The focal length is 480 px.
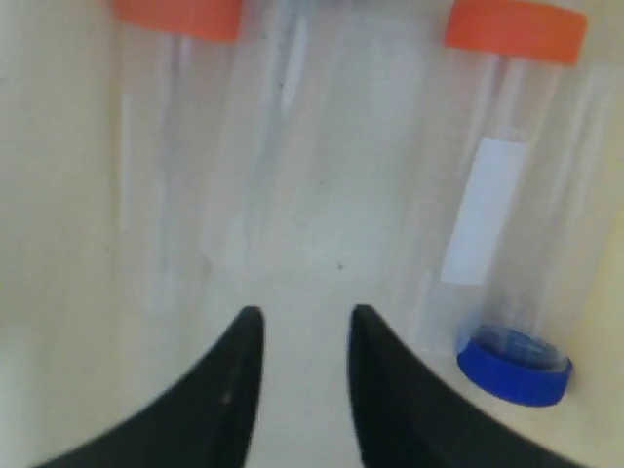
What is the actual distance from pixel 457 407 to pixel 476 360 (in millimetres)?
97

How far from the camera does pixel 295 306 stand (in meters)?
0.173

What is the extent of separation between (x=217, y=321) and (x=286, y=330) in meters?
0.025

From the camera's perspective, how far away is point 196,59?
14.7cm

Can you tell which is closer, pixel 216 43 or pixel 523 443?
pixel 523 443

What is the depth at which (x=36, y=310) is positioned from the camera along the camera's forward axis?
6.98 inches

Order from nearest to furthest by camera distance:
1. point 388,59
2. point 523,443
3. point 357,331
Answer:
1. point 523,443
2. point 357,331
3. point 388,59

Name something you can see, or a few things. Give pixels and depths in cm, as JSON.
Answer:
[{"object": "orange-capped tube", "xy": [483, 209], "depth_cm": 15.6}, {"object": "blue cap", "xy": [514, 369], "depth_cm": 15.6}]

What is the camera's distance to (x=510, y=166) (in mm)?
151

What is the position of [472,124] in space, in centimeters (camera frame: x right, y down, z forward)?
(5.0, -2.7, 14.8)

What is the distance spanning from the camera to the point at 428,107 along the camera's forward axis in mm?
148

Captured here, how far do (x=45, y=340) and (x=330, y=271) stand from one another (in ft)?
0.363

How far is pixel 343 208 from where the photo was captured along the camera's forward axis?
0.160m

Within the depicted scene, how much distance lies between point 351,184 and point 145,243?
0.075 meters

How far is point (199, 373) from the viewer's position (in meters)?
0.084

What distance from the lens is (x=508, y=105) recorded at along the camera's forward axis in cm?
14.6

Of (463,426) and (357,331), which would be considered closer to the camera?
(463,426)

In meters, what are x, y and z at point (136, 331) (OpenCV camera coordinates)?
(-0.065, 0.045, 0.181)
